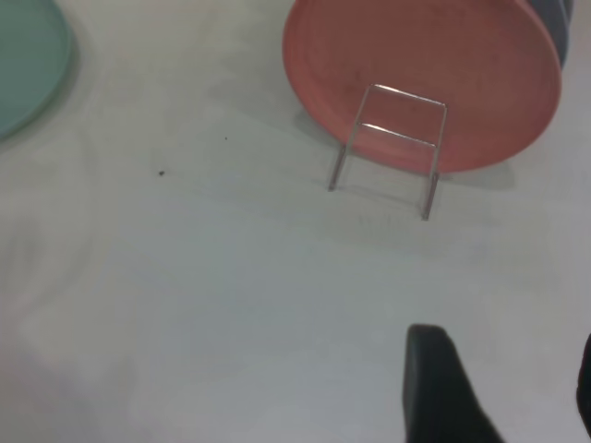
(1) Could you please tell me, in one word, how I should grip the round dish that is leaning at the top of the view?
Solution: Gently.
(2) please estimate depth for the plate rack at (406, 95)
(in cm)
Solution: 45.5 cm
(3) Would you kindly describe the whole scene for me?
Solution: A pale tabletop fills most of the view, with a reddish round dish and a small metal wire rack near the top. Part of a green round item shows at the upper left, and dark gripper fingers reach in from the lower right.
(4) I want to know how far pixel (359, 30) is from the plate rack at (406, 95). (in cm)
Solution: 6.7 cm
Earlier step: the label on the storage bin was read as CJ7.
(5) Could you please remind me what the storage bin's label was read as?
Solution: The storage bin's label was read as CJ7.
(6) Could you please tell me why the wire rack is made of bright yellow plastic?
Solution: It's actually silvery and looks metallic.
